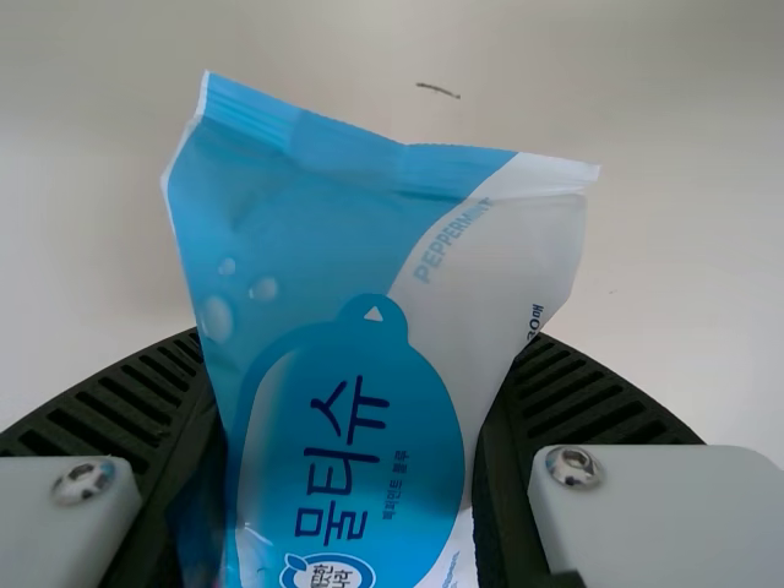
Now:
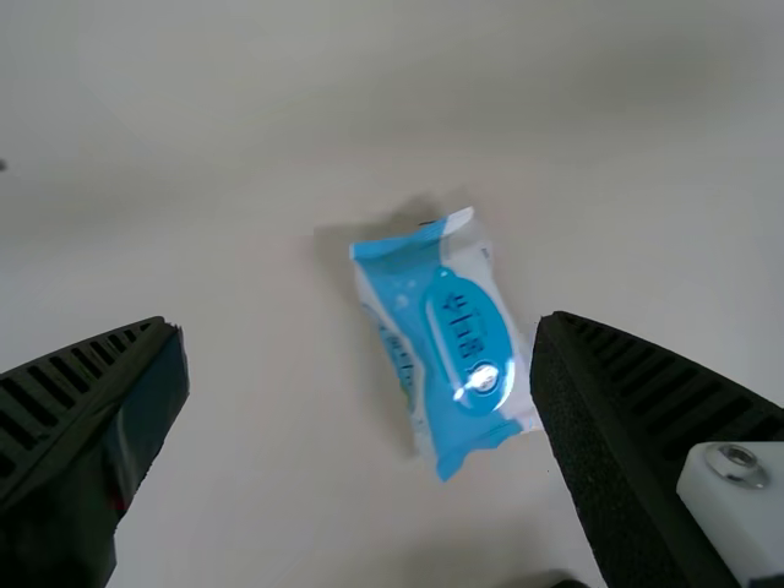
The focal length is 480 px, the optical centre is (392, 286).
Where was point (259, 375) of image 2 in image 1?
[132, 199]
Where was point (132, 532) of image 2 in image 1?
out of view
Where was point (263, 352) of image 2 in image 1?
[147, 172]
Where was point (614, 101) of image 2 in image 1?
[756, 22]
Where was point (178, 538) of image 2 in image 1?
out of view
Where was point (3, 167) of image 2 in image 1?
out of view
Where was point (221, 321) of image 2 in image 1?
[101, 109]
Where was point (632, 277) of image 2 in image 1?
[658, 267]
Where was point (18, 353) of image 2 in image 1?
out of view
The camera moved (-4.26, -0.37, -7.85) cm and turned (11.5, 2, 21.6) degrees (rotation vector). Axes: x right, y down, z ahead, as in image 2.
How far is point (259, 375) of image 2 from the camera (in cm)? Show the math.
Same point in image 1: (132, 199)
Lens distortion: small
Corrected for the turn = (132, 199) rotated by (-11.5, -2, -21.6) degrees = (113, 400)
Shift in x = 113 - 259 = -146 px
Pixels from centre = 113 - 392 = -279 px
Depth = (focal length * move right - pixels from centre * move ahead) / shift = (480 * (-4.26) - (-279) * (-7.85)) / (-146) = (-2044.8 - 2190.15) / (-146) = -4234.95 / (-146) = 29.0 cm
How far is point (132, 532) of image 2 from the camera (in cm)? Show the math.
Same point in image 1: out of view, so can't triangulate
Depth ≈ 26.3 cm
